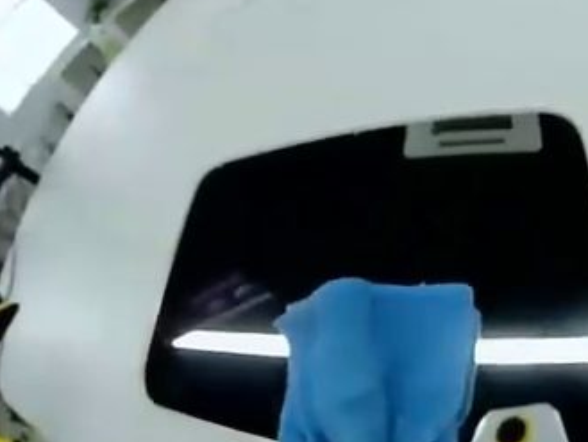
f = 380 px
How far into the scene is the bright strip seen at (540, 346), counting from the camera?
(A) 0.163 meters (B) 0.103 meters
B
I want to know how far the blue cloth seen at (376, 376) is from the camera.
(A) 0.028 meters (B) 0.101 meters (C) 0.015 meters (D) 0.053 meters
B
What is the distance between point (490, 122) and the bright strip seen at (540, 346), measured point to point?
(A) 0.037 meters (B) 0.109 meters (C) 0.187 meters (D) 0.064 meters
B
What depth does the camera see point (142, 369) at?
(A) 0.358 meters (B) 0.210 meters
B
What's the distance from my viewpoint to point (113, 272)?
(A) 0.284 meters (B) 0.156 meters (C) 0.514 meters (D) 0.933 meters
A
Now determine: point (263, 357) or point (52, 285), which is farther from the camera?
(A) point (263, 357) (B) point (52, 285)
B
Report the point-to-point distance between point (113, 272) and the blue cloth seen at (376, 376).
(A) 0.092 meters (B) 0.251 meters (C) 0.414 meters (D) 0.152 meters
B
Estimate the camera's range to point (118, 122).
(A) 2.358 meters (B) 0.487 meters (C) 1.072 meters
B
